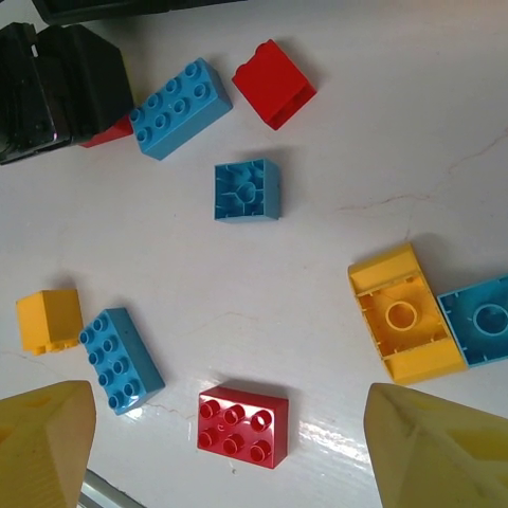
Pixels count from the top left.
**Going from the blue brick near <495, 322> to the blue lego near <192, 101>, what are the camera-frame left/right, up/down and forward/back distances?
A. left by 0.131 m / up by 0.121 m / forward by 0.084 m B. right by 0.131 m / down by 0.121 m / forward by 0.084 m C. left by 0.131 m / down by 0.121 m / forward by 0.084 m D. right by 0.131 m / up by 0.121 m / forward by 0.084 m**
A

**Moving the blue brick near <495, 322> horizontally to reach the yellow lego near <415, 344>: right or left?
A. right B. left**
B

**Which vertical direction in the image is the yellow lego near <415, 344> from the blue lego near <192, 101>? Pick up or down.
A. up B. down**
B

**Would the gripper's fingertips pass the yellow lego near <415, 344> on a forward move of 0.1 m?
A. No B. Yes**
B

